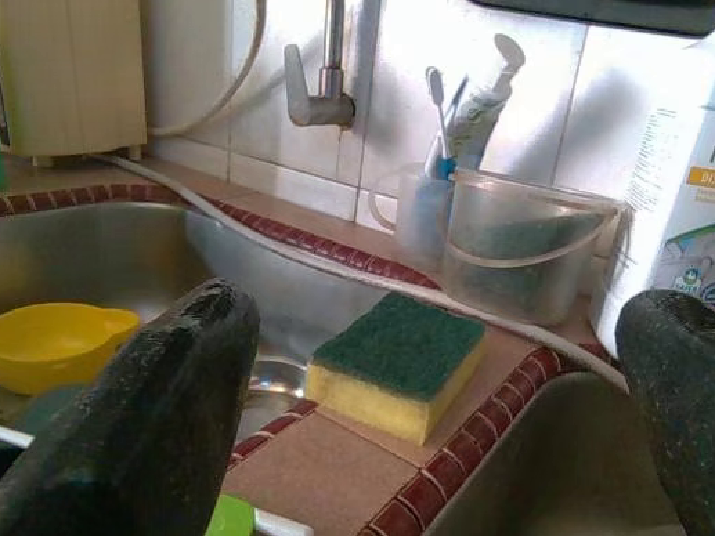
Query: Quick one: the surface at 602,398 nearer the lens than the surface at 694,107? (yes/no)
Result: no
Query: Camera distance of the sponge at 398,365? Report lengths in inches. Just the number.
Result: 10.7
Query: Is it the surface at 508,224 or the surface at 47,254 that's closer to the camera?
Result: surface at 508,224
